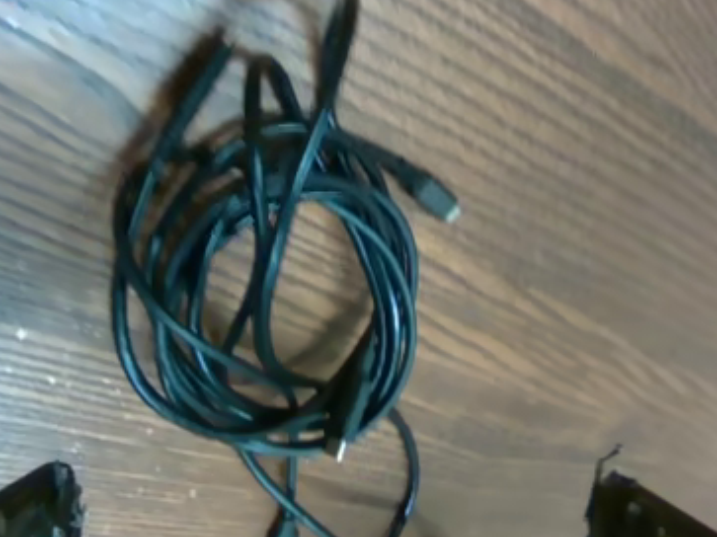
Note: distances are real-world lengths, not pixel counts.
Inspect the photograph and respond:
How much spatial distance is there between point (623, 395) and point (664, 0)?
0.23 meters

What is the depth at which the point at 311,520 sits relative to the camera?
284 millimetres

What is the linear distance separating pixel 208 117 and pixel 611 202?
0.685 ft

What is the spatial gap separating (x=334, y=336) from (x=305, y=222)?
5.3 centimetres

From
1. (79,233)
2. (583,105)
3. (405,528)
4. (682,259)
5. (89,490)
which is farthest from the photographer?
(682,259)

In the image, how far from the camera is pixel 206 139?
0.20 m

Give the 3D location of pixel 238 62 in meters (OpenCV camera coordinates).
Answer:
(-0.036, -0.061, 0.190)

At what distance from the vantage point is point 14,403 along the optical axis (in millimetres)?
196

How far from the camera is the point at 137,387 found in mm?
204

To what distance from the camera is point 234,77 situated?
0.629 feet

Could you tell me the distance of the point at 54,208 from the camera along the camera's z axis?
0.18 metres

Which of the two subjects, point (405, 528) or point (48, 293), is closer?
point (48, 293)

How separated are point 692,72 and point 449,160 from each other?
0.15 metres

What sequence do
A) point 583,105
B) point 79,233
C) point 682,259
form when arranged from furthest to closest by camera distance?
point 682,259
point 583,105
point 79,233

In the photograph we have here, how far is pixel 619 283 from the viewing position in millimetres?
347

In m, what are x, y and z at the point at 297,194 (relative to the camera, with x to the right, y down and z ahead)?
(-0.019, -0.023, 0.198)

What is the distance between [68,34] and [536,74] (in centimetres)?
17.2

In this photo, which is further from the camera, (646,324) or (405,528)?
(646,324)

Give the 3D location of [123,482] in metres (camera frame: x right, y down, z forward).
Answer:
(-0.085, 0.078, 0.229)

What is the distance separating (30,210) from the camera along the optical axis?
0.576 feet

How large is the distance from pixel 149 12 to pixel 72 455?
5.67 inches

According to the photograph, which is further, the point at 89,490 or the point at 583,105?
the point at 583,105

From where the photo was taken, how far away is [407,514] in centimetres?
32.7
